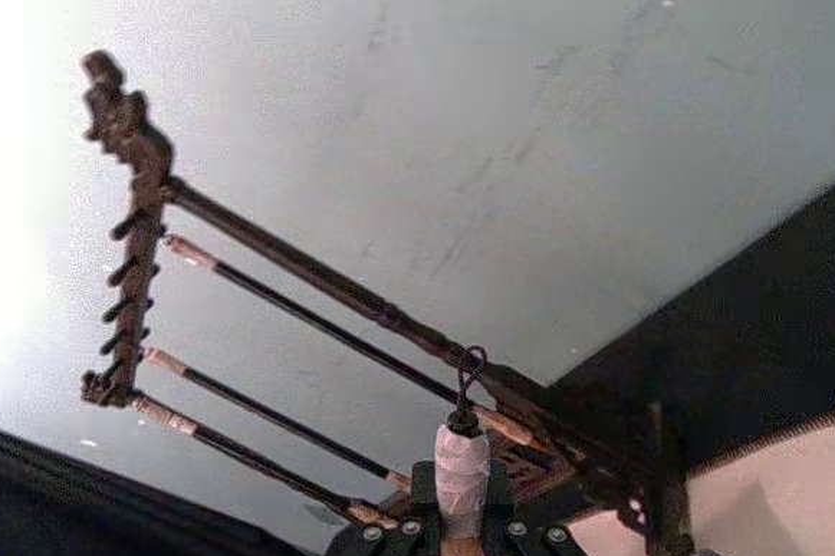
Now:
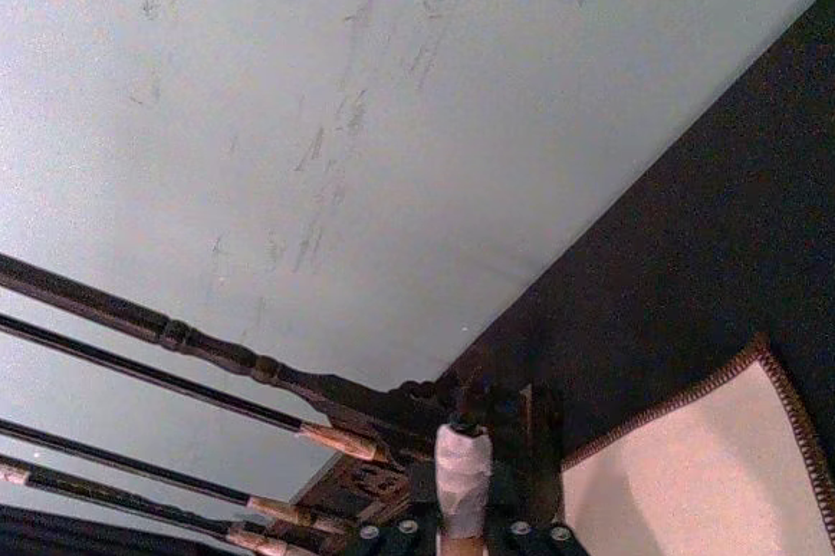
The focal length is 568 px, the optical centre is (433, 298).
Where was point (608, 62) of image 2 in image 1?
[763, 124]
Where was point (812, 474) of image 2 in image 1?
out of view
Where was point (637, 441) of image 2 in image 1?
[771, 457]
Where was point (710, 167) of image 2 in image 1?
out of view
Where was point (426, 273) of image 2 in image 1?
[551, 294]
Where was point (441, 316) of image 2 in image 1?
[555, 336]
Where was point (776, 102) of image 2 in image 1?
out of view
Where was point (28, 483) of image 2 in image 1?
[194, 434]
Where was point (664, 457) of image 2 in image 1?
[802, 471]
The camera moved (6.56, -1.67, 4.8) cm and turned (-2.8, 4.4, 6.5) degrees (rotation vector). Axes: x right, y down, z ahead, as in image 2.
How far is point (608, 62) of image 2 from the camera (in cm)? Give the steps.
Same point in image 1: (763, 124)
Lens distortion: small
Corrected for the turn = (763, 124) rotated by (2.8, -4.4, -6.5) degrees = (690, 67)
Disparity in x = 690 - 608 = 82 px
Pixels from centre = 690 - 433 = 257 px
Depth = (focal length · move right - pixels from centre · move ahead) / disparity = (568 · 6.56 - 257 · 4.8) / 82 = (3726.08 - 1233.6) / 82 = 2492.48 / 82 = 30.4 cm
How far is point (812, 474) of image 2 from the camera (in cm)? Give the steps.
Same point in image 1: out of view, so can't triangulate
Estimated depth ≈ 17.8 cm
